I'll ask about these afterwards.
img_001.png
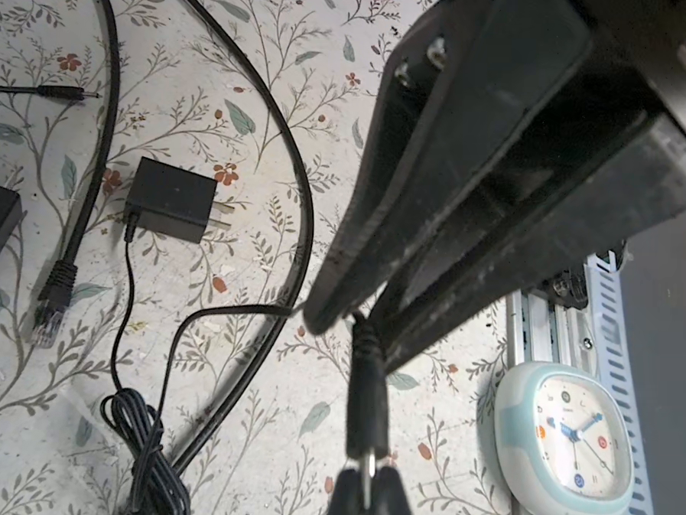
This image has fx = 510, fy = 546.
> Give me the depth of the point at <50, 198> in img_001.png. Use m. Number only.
0.315
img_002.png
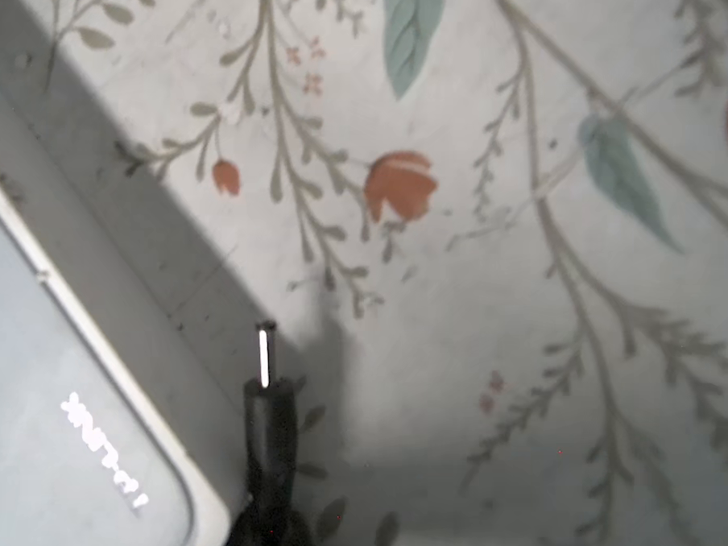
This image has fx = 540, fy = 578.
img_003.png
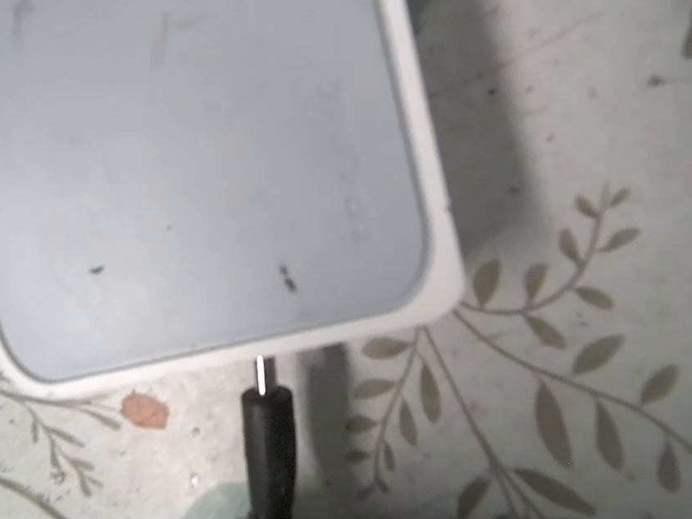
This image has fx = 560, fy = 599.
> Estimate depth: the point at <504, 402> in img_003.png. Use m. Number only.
0.096
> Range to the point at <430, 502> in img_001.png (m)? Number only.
0.341
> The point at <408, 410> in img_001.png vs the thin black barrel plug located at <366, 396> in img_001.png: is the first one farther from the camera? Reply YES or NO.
YES
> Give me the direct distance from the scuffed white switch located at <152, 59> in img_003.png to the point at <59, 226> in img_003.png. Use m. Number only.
0.026
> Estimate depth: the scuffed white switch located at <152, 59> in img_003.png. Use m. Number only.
0.072
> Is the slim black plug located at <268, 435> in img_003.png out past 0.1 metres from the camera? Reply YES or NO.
NO
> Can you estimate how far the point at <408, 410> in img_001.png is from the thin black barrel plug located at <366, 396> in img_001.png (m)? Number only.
0.269
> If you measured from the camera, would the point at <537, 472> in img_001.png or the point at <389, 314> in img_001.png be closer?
point at <389, 314> in img_001.png
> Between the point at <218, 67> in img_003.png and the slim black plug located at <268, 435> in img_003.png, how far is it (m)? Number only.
0.050
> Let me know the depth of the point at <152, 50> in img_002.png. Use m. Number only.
0.093
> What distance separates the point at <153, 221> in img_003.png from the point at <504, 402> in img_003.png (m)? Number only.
0.062
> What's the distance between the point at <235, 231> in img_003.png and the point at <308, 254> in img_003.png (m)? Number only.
0.010
